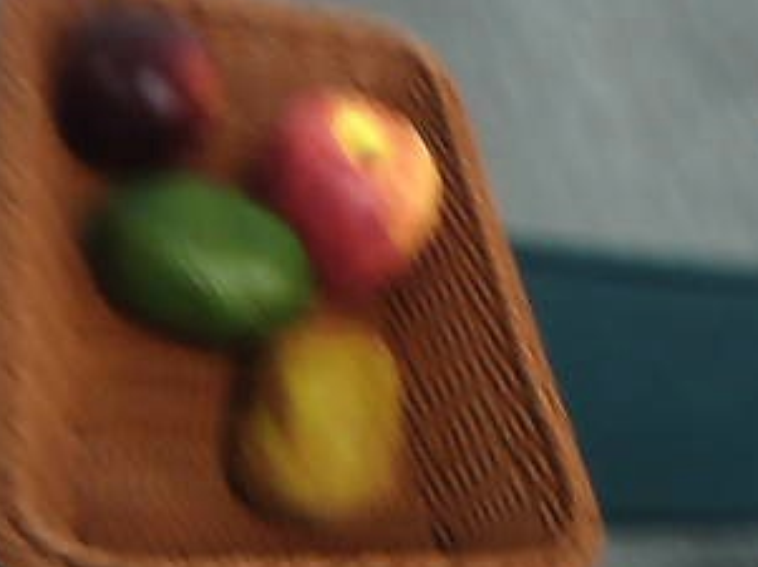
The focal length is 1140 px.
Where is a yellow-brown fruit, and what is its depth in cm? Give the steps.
Position in the image: (323, 417)
Opposite edges: (243, 418), (404, 418)
Size in pixels = 404 − 243 = 161 px
True size ≈ 5.7 cm
Distance from the camera = focal length × true size ÷ size in pixels = 1140 × 5.7 ÷ 161 = 40.4 cm
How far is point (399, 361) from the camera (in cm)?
46.3
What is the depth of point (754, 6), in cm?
83.8
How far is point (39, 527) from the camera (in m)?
0.300
